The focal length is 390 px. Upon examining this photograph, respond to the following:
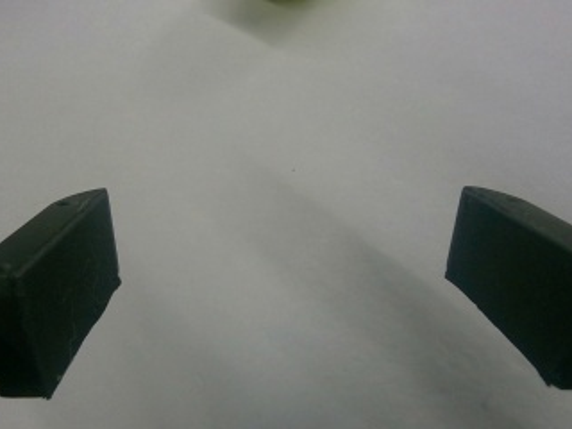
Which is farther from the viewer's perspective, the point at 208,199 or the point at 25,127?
the point at 25,127

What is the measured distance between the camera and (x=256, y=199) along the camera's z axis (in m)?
0.161

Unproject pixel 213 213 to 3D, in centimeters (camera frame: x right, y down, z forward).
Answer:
(-3.1, 0.0, 16.2)

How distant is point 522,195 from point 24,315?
15.0 centimetres

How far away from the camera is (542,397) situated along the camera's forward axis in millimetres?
117

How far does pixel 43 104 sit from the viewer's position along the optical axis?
212 mm

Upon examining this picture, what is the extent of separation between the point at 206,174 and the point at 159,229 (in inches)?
1.24

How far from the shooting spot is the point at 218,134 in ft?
0.583

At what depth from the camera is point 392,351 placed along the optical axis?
0.129 meters

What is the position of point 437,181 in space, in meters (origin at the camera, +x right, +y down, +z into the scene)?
(0.056, -0.012, 0.149)

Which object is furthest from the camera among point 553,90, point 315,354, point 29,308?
point 553,90

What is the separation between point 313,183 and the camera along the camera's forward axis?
6.24 inches

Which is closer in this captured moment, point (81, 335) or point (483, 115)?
point (81, 335)

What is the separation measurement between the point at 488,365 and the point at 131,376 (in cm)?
12.2

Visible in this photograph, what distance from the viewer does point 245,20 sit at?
0.666 ft

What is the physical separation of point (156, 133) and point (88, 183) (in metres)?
0.041

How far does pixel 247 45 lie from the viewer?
0.196 m

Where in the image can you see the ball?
(283, 2)
